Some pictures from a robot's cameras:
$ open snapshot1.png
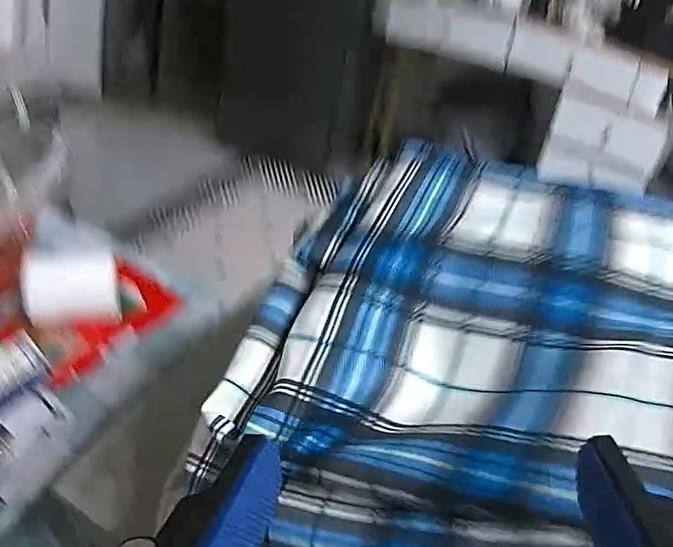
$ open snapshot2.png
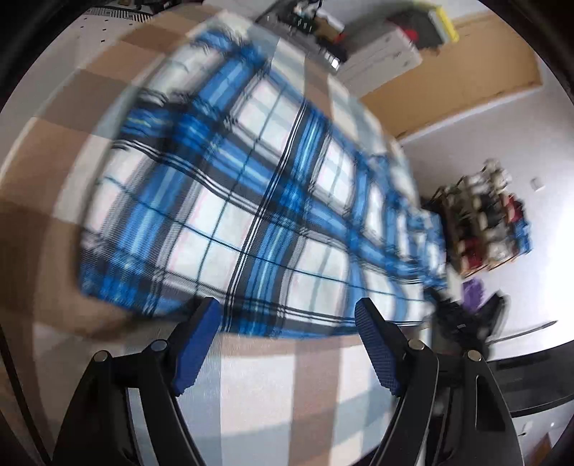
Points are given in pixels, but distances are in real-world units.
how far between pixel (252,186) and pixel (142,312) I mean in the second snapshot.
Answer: 0.12 m
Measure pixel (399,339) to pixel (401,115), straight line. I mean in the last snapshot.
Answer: 2.25 m
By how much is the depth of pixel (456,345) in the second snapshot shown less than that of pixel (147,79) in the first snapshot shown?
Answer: 1.40 m
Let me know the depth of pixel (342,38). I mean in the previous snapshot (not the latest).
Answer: 1.37 m
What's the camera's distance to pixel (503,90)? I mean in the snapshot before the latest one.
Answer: 1.50 m
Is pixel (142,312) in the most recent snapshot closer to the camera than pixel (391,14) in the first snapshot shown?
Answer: yep
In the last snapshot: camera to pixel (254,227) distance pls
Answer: 0.17 m
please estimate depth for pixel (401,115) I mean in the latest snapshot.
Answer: 1.61 m
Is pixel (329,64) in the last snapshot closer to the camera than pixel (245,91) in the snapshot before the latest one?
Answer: yep
